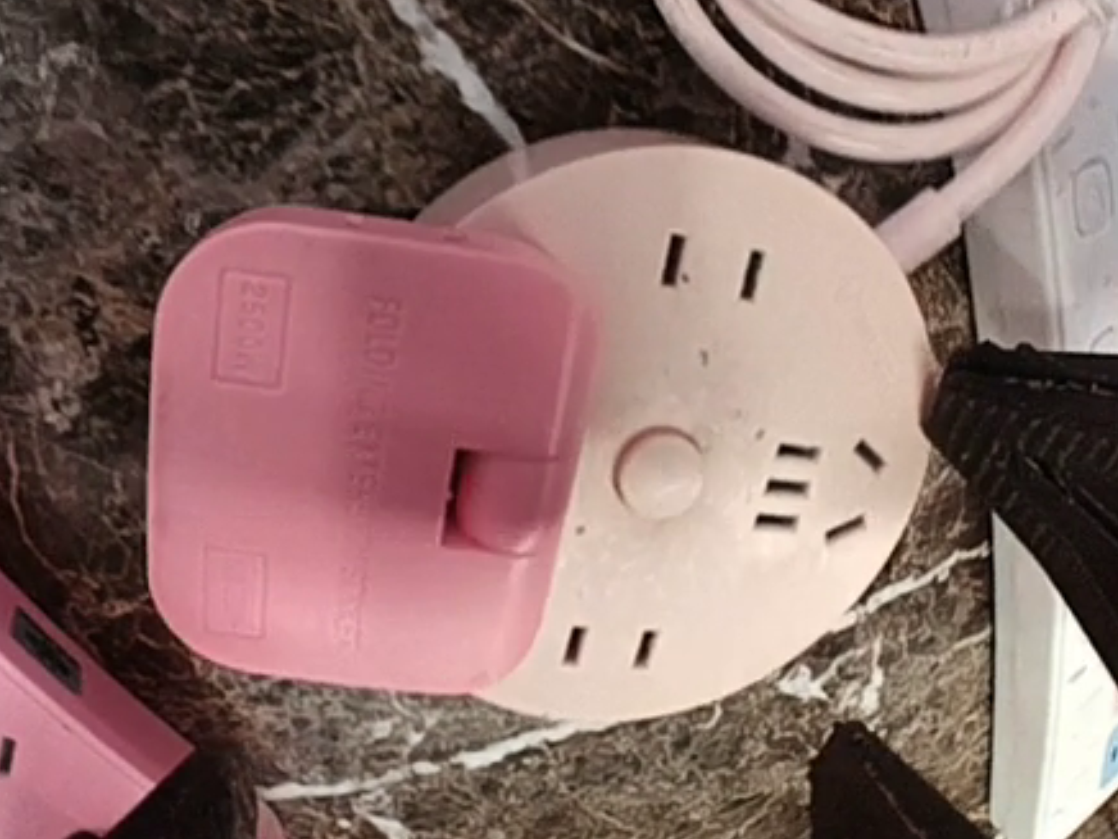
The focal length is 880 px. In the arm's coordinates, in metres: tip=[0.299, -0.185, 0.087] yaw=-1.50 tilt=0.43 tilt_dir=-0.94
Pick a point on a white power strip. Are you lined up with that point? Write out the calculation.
White power strip: pixel (1088, 252)
Where the gripper would land: (466, 663)
Gap right in the picture ≈ 0.150 m
Gap up in the picture ≈ 0.049 m
Picture right, in the arm's axes = (cos(yaw), sin(yaw)) = (cos(-1.50), sin(-1.50)) = (0.071, -0.997)
Picture up, in the arm's axes = (-sin(yaw), cos(yaw)) = (0.997, 0.071)
Move = gap right × picture right + gap up × picture up = 0.150 × (0.071, -0.997) + 0.049 × (0.997, 0.071) = (0.060, -0.146) m
Goal = tip + move = (0.299, -0.185) + (0.060, -0.146) = (0.359, -0.331) m
Length of the move = √(0.060² + (-0.146)²) = 0.158 m
Lined up (within 0.02 m)? 0.158 ≥ 0.02, so no
